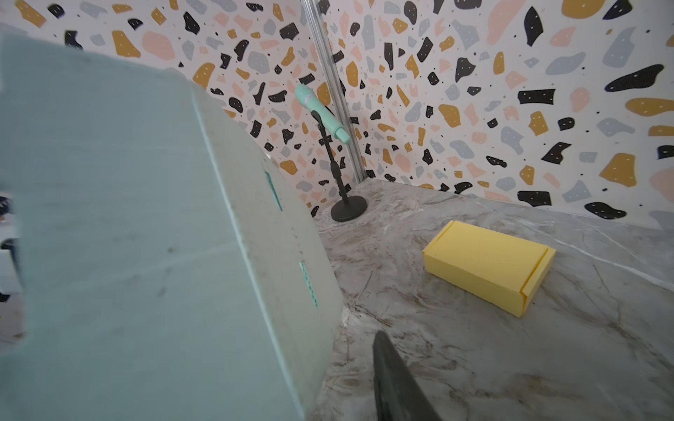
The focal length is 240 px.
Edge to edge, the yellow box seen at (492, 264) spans 10.8cm.
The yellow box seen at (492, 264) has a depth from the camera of 35.7cm.
